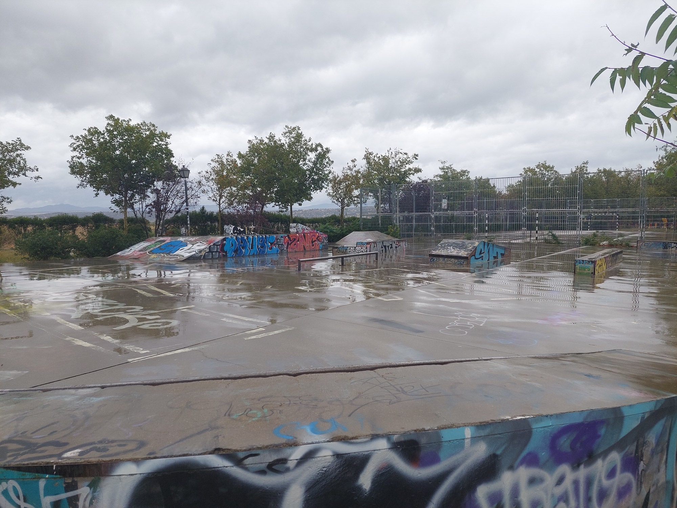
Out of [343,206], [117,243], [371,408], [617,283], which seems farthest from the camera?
[343,206]

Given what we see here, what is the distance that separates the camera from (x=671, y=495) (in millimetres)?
2660

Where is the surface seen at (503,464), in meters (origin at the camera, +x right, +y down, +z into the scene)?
(0.87, 1.11, 2.13)

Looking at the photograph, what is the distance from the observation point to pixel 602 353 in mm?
4184

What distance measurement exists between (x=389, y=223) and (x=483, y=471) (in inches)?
1051

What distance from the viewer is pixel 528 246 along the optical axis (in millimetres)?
23328

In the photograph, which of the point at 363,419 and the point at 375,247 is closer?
the point at 363,419

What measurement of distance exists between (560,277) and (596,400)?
10.4m

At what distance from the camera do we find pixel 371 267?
15.1m

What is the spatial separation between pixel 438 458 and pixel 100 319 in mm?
7215

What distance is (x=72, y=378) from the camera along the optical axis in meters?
4.59

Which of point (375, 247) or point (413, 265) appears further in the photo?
point (375, 247)

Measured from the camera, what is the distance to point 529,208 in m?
23.6

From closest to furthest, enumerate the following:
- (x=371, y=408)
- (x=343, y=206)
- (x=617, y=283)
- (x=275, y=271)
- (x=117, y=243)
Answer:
(x=371, y=408)
(x=617, y=283)
(x=275, y=271)
(x=117, y=243)
(x=343, y=206)

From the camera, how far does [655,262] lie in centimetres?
1496

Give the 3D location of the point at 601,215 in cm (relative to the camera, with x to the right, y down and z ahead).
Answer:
(1480, -216, 2269)

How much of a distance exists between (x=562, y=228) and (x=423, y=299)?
18414 millimetres

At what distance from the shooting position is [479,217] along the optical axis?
2469 centimetres

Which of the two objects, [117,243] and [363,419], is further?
[117,243]

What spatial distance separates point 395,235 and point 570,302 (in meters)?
19.3

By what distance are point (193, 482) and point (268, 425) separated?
0.46m

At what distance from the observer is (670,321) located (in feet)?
21.9

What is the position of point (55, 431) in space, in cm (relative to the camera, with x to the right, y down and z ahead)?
(-157, 98, 223)
